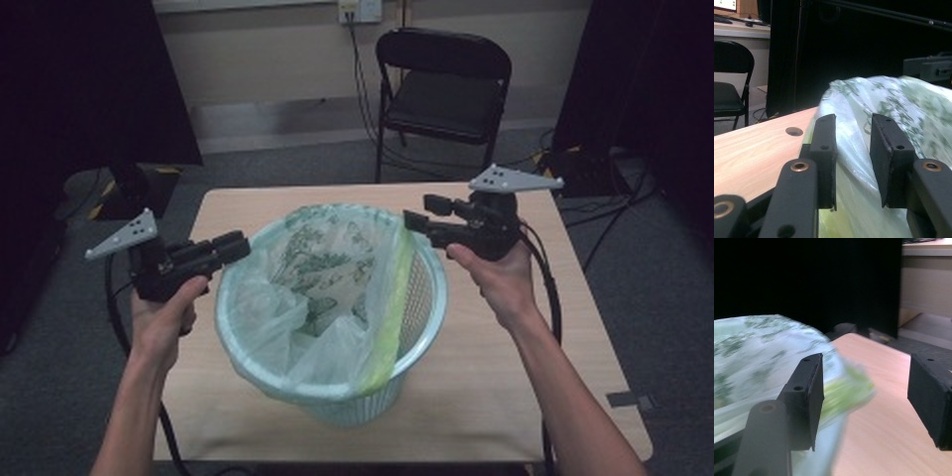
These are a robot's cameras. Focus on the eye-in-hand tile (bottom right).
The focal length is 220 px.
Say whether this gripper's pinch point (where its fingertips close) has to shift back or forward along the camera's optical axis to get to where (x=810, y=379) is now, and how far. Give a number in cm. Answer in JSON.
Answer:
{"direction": "back", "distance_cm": 3.1}

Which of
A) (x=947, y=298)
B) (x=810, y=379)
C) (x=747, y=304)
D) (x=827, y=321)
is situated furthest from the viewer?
(x=827, y=321)

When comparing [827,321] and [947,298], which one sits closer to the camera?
[947,298]

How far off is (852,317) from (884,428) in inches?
60.52

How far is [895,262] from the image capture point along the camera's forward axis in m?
1.286

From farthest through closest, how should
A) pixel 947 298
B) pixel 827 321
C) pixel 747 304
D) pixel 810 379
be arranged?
pixel 827 321, pixel 947 298, pixel 747 304, pixel 810 379

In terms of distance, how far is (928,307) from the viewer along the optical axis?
163.2cm

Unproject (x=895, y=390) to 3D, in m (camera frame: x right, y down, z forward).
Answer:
(0.138, 0.074, 0.470)

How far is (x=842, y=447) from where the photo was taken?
37.9cm

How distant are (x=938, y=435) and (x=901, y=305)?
188.3 centimetres

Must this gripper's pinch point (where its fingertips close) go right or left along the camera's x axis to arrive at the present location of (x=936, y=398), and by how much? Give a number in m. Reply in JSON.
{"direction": "right", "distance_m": 0.020}

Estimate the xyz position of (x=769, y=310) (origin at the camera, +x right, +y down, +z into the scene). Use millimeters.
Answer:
(-404, -294, 1399)

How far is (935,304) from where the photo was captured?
1.566 metres

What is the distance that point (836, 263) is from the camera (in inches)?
63.52

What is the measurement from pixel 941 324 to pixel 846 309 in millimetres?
910

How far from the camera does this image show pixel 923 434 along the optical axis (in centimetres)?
36.6

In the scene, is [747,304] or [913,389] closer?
[913,389]

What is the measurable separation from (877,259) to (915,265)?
365 millimetres

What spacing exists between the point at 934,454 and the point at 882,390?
174mm

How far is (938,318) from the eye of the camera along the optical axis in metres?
2.052

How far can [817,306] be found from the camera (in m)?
1.667

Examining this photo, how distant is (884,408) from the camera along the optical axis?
43.3cm

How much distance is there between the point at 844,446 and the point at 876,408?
10.4 cm

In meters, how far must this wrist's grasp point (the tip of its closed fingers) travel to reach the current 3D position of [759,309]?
1.355

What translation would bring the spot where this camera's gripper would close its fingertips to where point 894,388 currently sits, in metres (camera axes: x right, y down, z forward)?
(0.121, 0.064, 0.365)

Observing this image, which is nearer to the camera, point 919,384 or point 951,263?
point 919,384

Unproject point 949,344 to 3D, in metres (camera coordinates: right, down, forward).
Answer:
(0.936, -0.100, 1.664)
